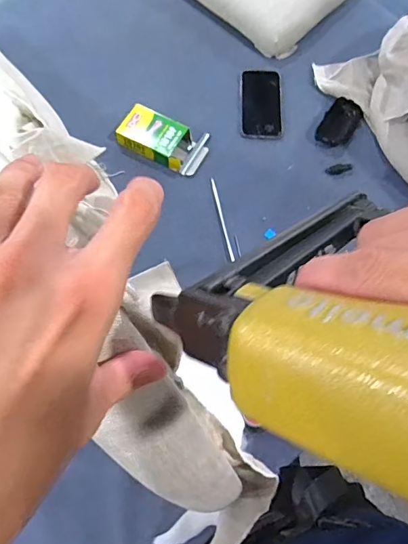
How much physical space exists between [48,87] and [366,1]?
2.423 ft

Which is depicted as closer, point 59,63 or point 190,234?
point 190,234

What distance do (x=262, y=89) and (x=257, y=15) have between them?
157 mm

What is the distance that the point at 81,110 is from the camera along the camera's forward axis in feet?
2.891

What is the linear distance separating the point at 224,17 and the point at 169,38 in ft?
0.434

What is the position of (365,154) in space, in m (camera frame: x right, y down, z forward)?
(0.303, -0.221, 0.853)

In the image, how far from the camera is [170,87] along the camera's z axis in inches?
35.41

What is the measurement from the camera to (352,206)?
0.289m

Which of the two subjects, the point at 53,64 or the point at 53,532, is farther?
the point at 53,64

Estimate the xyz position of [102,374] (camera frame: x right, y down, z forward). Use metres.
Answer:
(-0.043, 0.044, 0.196)

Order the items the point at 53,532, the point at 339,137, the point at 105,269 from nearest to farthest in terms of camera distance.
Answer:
the point at 105,269
the point at 53,532
the point at 339,137

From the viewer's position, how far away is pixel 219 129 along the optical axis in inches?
33.93

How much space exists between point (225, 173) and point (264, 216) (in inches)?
4.29

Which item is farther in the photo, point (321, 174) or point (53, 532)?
point (321, 174)

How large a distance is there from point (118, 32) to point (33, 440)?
96.1 cm

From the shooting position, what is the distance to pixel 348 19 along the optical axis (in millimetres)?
986

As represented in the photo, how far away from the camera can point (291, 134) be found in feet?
2.820

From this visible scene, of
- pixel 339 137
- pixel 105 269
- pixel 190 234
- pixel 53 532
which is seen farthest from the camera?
pixel 339 137

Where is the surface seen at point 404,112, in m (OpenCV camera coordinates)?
(0.335, -0.267, 0.758)

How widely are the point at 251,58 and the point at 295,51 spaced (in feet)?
0.311

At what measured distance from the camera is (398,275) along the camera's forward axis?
15.6 cm

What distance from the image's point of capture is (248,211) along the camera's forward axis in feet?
2.636

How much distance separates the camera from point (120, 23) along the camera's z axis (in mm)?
930
